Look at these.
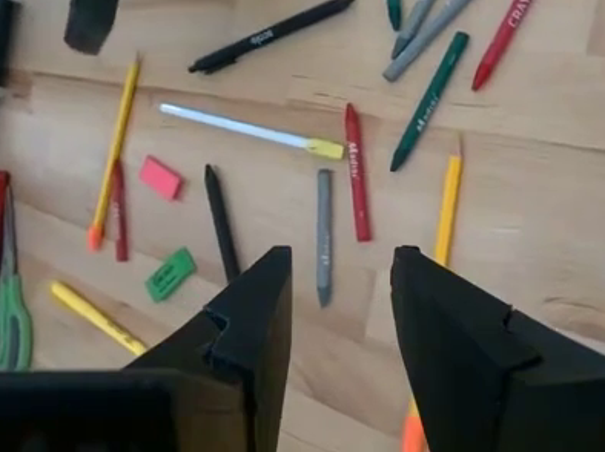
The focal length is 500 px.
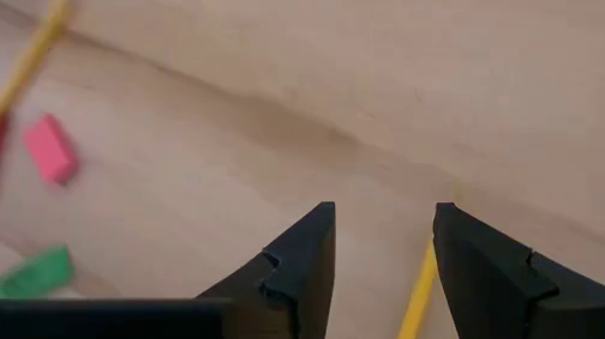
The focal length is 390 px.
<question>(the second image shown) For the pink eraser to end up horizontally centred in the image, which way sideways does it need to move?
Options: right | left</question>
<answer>right</answer>
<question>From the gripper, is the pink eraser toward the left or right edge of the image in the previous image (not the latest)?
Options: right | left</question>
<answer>left</answer>
